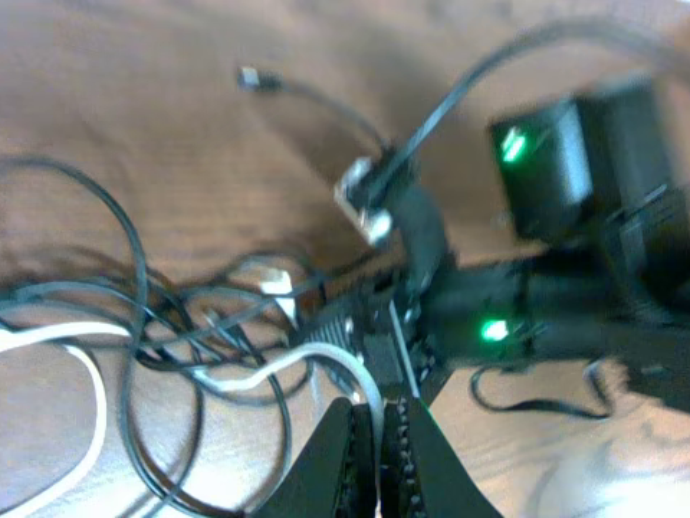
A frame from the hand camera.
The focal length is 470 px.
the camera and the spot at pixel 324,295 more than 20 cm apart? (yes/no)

yes

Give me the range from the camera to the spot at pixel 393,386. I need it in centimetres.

23.2 cm from the camera.

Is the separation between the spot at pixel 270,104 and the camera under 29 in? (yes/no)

yes

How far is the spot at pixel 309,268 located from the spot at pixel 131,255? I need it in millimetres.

I get 119 mm.

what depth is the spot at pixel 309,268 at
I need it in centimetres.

About 35.1 cm from the camera.

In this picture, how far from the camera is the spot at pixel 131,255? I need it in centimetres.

It's 30.7 cm away.

